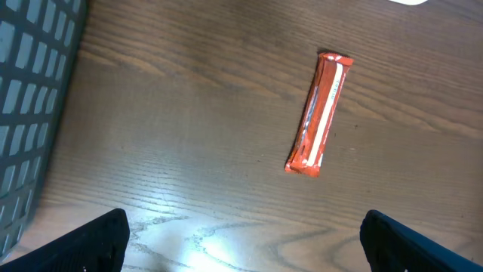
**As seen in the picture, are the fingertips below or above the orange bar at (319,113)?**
The fingertips appear below the orange bar at (319,113) in the picture.

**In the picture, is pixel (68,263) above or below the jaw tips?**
Pixel (68,263) appears below the jaw tips in the picture.

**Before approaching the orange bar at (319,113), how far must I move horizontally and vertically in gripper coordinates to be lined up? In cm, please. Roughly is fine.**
Move 11 centimetres right and 5 centimetres down.

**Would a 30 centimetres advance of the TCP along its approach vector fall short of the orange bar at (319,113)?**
Nope.

